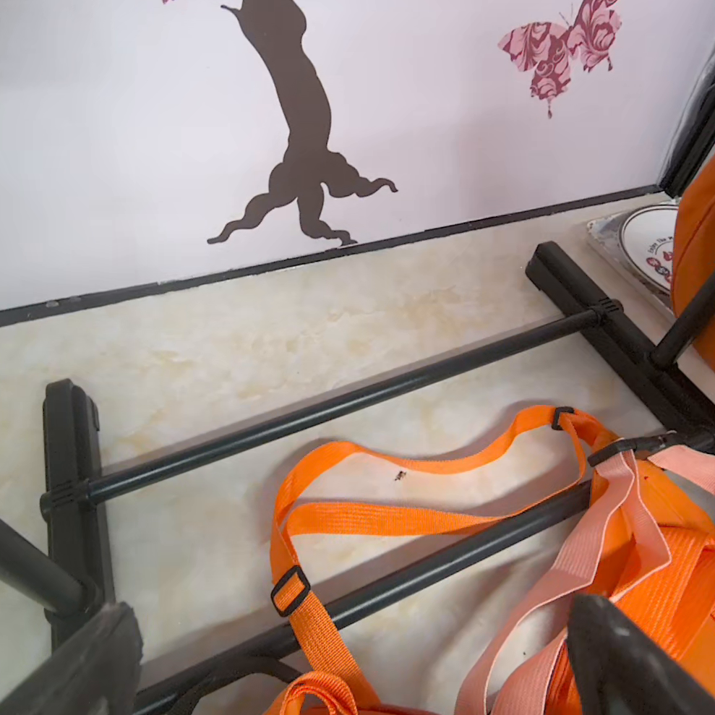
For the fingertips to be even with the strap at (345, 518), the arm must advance 24 cm.
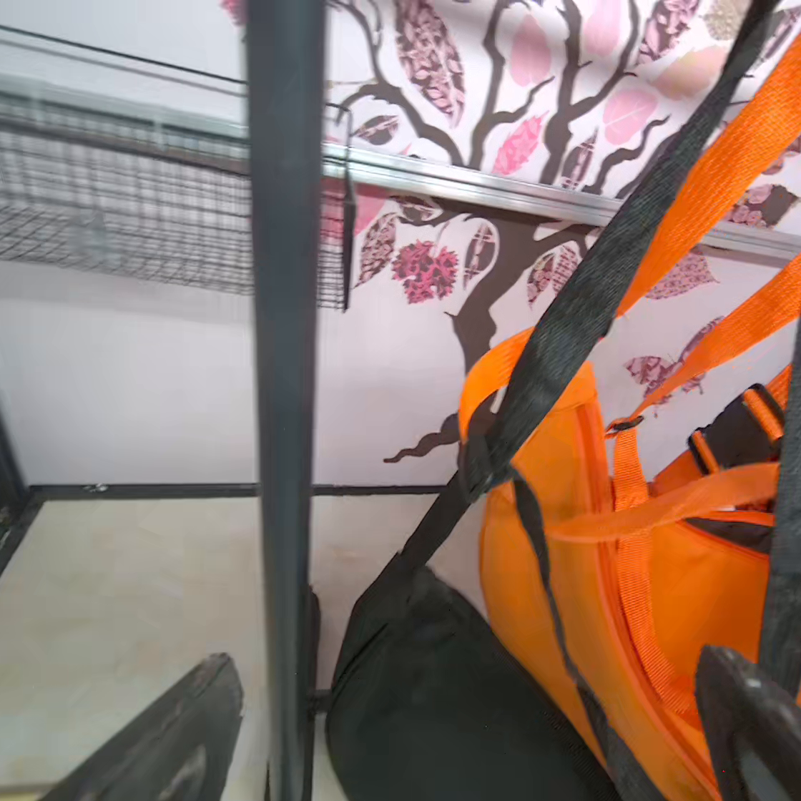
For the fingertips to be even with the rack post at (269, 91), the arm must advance 8 cm.
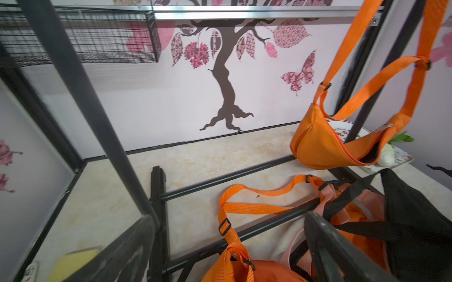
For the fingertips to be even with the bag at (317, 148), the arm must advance 26 cm.
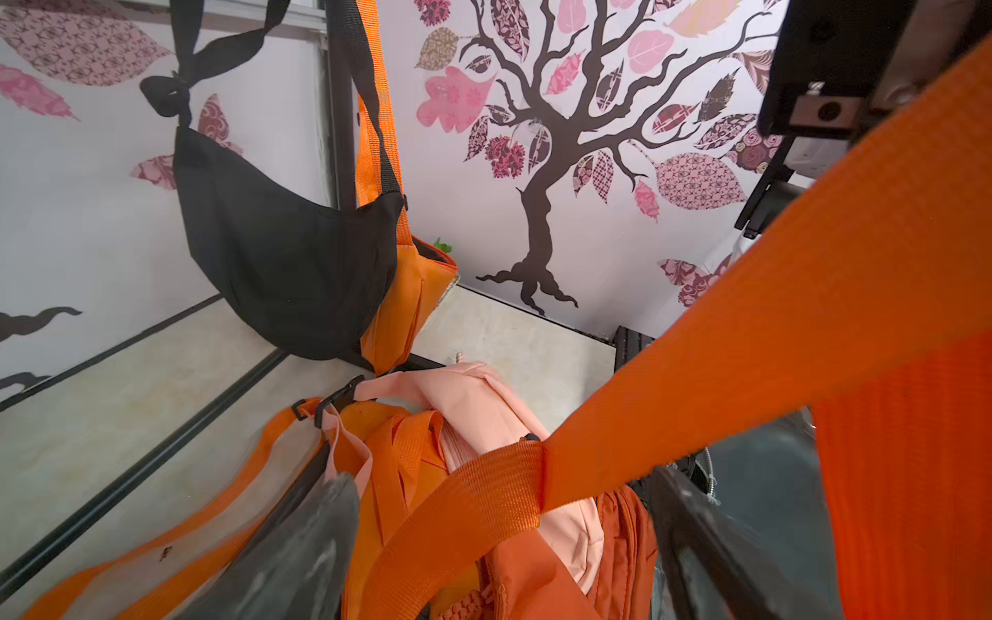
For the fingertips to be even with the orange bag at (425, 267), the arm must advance 36 cm.
